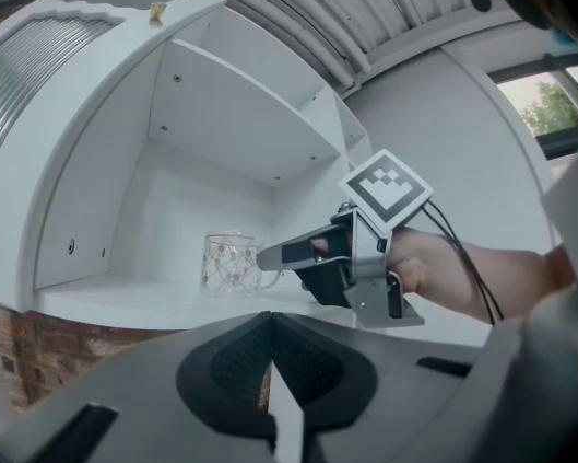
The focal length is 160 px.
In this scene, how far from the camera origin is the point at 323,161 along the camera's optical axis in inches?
15.43

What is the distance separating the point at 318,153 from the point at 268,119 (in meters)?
0.14

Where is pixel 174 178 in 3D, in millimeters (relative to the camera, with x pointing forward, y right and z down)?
(312, -257, -120)

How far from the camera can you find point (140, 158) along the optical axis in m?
0.26

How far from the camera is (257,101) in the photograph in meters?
0.23

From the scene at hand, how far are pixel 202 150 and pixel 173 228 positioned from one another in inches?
7.75

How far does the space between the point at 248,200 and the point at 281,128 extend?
0.22 metres

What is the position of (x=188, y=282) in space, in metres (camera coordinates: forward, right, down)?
(0.308, -0.214, 0.112)

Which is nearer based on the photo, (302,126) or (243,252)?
(243,252)

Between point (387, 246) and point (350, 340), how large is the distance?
0.284ft

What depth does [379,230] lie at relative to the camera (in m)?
0.13

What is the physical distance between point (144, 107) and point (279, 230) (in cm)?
41.4

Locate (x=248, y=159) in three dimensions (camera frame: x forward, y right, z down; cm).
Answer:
(38.1, -9.8, -18.0)

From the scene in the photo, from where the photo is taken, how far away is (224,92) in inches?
8.18

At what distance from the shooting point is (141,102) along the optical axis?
150 millimetres

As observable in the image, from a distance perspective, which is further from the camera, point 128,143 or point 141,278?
point 141,278

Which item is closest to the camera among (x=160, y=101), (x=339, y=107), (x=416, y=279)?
(x=416, y=279)

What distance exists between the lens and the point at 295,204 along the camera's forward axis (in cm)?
44.4

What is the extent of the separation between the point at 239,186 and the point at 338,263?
35.3cm

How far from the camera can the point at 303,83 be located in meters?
0.44

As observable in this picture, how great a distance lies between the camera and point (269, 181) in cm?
48.1

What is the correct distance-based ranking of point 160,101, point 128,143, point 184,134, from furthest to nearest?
point 184,134 → point 160,101 → point 128,143

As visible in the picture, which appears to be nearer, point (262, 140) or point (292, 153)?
point (262, 140)
